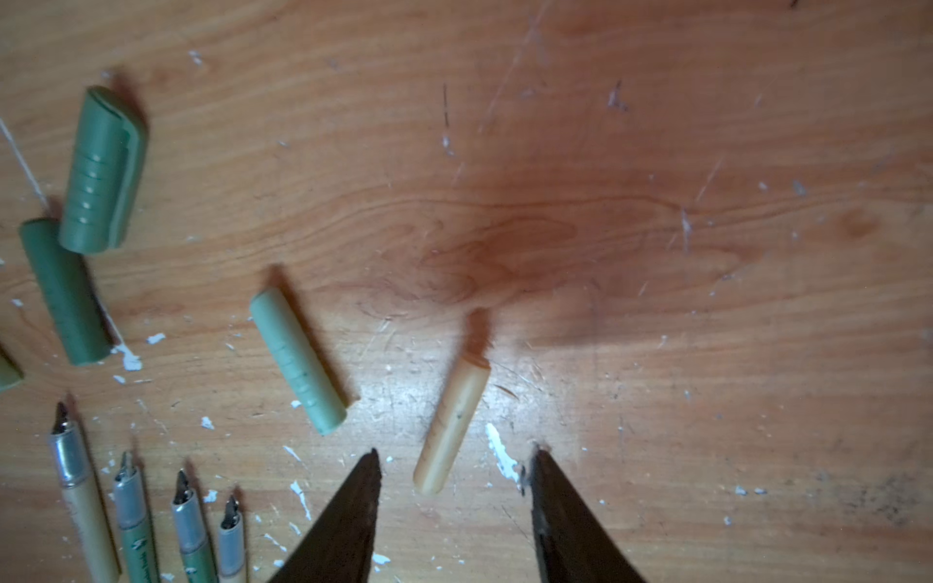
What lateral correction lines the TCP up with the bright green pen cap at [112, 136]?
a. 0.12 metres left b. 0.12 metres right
a

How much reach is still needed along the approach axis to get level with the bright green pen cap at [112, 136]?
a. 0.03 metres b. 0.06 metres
b

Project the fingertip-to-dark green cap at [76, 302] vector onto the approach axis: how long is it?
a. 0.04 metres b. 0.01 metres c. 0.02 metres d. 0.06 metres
d

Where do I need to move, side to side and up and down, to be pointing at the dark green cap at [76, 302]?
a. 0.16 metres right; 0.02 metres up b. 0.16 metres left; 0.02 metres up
b

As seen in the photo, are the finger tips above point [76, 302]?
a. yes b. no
b

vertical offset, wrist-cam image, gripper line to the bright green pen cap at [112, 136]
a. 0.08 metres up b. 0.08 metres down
a

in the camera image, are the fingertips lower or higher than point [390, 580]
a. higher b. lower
a

